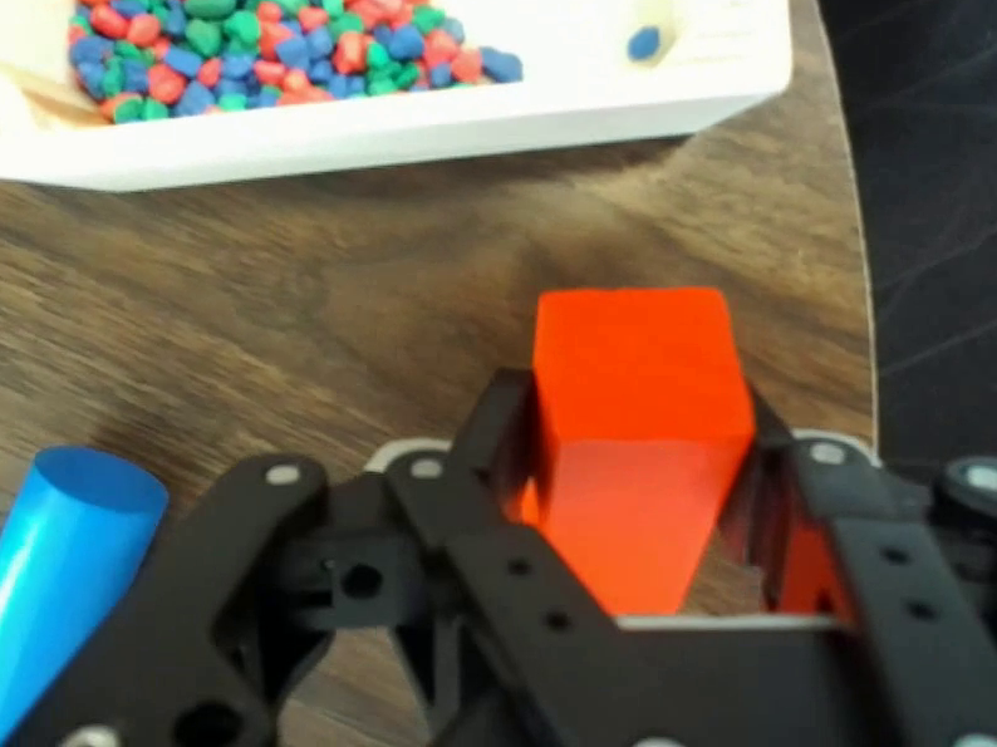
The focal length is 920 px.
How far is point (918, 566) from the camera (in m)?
0.096
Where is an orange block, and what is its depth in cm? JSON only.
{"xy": [642, 370], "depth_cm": 14.4}
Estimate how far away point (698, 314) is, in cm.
15.3
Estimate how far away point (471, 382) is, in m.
0.210
